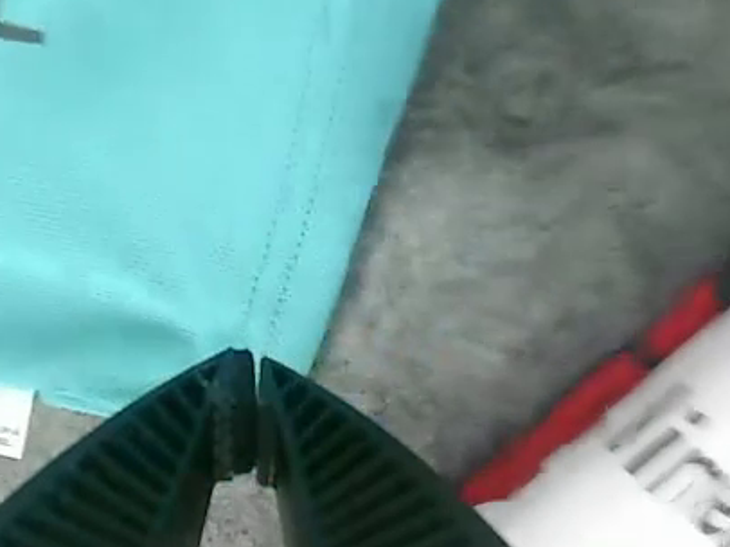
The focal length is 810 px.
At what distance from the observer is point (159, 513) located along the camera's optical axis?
9.6 cm

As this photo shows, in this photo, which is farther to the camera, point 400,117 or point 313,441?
point 400,117

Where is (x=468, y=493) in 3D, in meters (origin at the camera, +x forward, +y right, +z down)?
(0.201, 0.025, 0.053)

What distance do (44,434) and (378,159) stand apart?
110mm

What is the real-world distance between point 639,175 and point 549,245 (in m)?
0.023

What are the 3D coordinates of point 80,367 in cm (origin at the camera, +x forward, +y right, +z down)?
(17.5, -6.3, 2.1)

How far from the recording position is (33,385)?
0.616ft

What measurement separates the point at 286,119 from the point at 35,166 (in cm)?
5.0

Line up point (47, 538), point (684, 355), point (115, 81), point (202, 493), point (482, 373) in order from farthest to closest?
point (482, 373) → point (684, 355) → point (115, 81) → point (202, 493) → point (47, 538)

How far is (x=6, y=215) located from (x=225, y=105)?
0.165ft

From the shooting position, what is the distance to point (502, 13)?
152 millimetres

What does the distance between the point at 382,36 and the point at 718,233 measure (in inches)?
3.26

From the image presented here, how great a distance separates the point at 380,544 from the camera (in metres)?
0.093

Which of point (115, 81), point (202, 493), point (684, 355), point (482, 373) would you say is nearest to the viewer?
point (202, 493)

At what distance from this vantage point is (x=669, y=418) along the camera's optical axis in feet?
0.527

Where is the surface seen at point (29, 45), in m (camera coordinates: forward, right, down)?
(0.144, -0.062, -0.042)

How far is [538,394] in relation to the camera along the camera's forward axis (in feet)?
0.642

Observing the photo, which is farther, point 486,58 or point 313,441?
point 486,58

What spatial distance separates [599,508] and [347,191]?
0.081 metres

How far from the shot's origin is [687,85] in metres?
0.160

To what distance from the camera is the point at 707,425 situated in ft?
0.521

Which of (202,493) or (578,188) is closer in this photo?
(202,493)

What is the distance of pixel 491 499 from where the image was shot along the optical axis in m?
0.188
